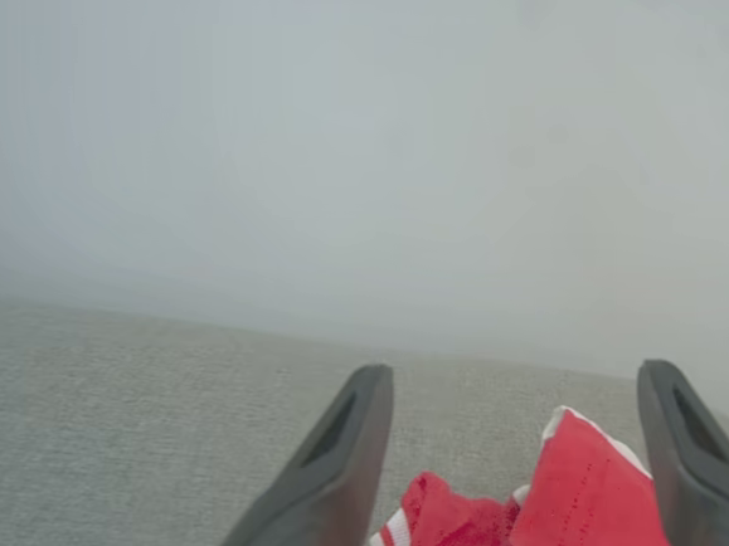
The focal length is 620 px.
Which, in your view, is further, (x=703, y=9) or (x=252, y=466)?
(x=703, y=9)

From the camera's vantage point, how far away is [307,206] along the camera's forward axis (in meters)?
0.42

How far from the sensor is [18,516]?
0.20 meters

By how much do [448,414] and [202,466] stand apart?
107 millimetres

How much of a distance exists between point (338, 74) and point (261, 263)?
0.14 meters

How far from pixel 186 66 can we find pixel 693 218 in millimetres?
328

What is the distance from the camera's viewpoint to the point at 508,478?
25.3 cm

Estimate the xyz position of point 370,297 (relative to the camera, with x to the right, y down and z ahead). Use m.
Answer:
(0.005, 0.018, 0.451)

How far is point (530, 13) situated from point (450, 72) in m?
0.06

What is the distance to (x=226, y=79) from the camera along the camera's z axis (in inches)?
15.19

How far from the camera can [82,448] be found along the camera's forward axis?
22.3 cm

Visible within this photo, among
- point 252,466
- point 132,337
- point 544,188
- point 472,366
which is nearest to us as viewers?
point 252,466

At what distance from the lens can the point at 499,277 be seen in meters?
0.43

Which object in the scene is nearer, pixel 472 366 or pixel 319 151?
pixel 472 366

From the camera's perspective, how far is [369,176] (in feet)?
1.33

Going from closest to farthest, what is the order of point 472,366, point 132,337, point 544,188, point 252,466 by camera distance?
point 252,466 < point 132,337 < point 472,366 < point 544,188

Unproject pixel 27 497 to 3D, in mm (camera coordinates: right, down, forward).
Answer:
(-96, 66, 204)

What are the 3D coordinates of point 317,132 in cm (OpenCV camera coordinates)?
(-2.6, -8.3, 39.5)

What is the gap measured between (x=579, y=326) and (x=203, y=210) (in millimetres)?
270

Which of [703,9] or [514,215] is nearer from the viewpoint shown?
[703,9]

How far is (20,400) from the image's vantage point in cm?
23.9

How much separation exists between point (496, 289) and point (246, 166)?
18.0 centimetres

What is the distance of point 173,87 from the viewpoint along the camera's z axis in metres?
0.39
